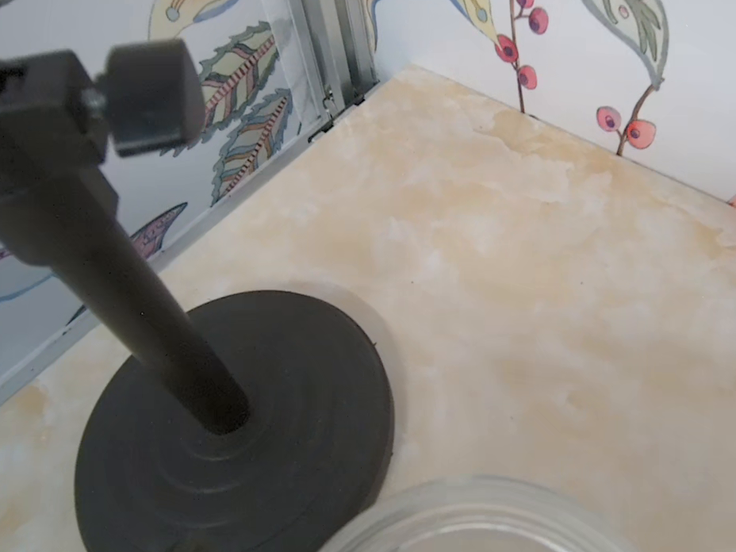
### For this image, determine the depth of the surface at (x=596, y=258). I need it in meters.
0.237 metres

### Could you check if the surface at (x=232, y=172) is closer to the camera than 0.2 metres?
no

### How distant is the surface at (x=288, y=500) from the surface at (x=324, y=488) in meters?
0.012 metres

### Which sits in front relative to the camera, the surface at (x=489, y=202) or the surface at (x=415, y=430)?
the surface at (x=415, y=430)

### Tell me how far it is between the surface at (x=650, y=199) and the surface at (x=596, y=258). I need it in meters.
0.049 metres

